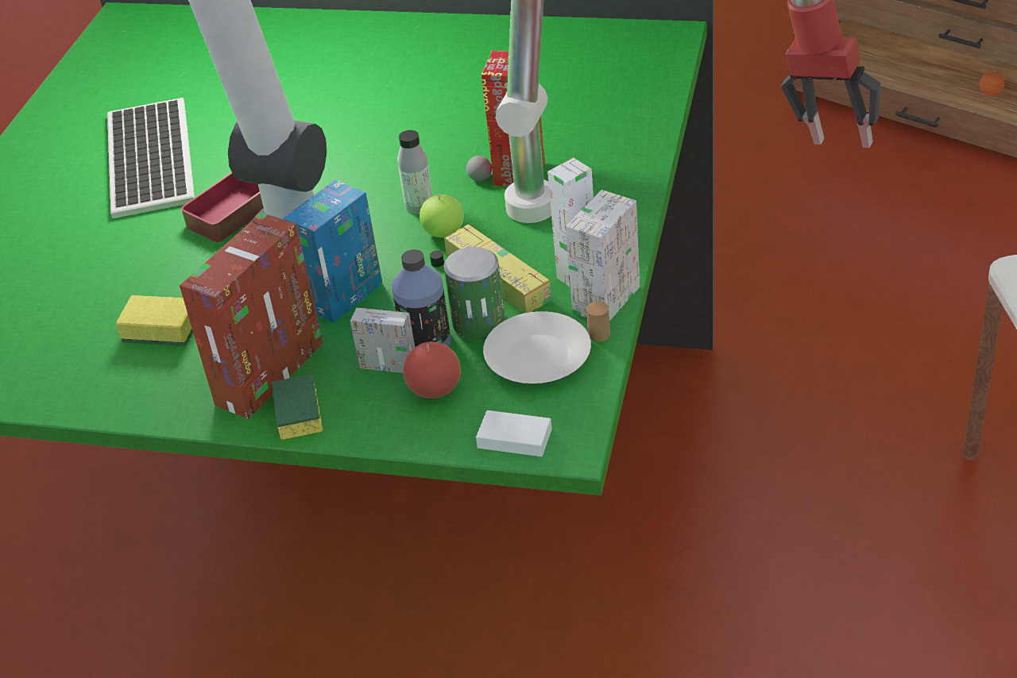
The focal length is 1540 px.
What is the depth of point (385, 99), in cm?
260.1
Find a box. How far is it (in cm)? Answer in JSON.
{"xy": [512, 271], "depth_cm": 216.4}
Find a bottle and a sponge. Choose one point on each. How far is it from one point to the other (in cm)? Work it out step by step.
Bottle: pixel (413, 171), depth ≈ 229.6 cm
Sponge: pixel (155, 321), depth ≈ 215.4 cm
Gap across the image ≈ 41.7 cm
Depth gap = 229.6 - 215.4 = 14.2 cm
Distance = sqrt(gap across the image^2 + depth gap^2) = sqrt(41.7^2 + 14.2^2) = 44.1 cm
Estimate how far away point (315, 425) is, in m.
1.999
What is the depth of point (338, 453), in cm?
197.7
